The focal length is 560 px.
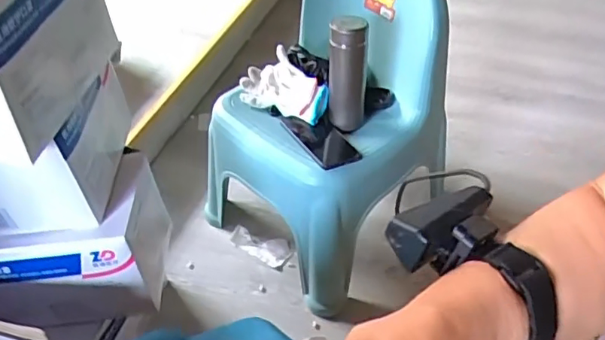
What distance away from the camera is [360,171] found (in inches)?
36.00

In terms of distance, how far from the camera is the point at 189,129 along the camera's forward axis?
1315 millimetres

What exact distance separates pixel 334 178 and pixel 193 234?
1.458 ft

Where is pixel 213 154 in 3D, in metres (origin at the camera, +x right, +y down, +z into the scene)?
(-0.161, -0.028, 1.005)

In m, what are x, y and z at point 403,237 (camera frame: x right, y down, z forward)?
(0.061, 0.041, 0.336)

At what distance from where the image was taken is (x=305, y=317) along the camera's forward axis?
1.02 metres

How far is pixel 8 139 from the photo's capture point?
0.57 meters

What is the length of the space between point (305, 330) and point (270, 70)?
1.553ft

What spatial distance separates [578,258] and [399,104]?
0.69 metres

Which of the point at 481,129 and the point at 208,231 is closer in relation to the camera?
the point at 208,231

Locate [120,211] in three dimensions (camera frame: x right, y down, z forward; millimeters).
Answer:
(-245, 56, 750)

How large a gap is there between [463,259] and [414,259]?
0.03m

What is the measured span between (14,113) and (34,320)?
412 millimetres

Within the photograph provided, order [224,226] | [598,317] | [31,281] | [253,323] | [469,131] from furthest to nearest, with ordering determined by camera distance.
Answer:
1. [469,131]
2. [224,226]
3. [31,281]
4. [253,323]
5. [598,317]

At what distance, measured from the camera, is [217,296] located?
1.06 metres

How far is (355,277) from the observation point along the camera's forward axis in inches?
41.42

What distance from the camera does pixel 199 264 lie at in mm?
1092

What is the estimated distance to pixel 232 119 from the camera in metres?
0.94

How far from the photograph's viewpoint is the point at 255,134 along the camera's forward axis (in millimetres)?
919

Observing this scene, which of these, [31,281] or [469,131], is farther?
[469,131]

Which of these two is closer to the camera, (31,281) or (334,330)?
(31,281)

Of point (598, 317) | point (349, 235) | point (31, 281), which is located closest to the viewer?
point (598, 317)

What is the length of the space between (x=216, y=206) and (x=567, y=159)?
0.85m
